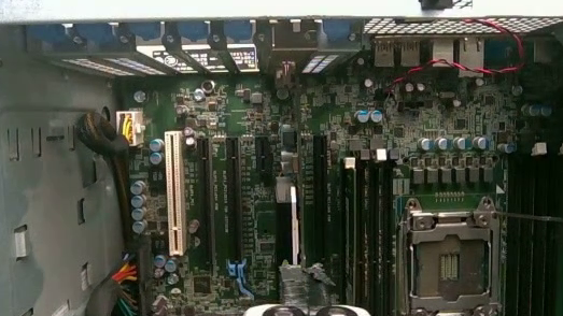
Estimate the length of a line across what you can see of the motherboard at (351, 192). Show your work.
Real size: about 27.3 cm
Opposite edges: (131, 192), (508, 192)
Size in pixels = 508 - 131 = 377 px
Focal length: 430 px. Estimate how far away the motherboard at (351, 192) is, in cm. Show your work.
Distance = focal length * real size / size in pixels = 430 * 27.3 / 377 = 31.1 cm
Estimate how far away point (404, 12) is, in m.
0.15
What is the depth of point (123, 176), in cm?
29.4
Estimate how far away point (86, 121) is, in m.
0.24
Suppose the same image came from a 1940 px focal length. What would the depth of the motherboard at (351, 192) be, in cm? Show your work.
Distance = focal length * real size / size in pixels = 1940 * 27.3 / 377 = 140.5 cm
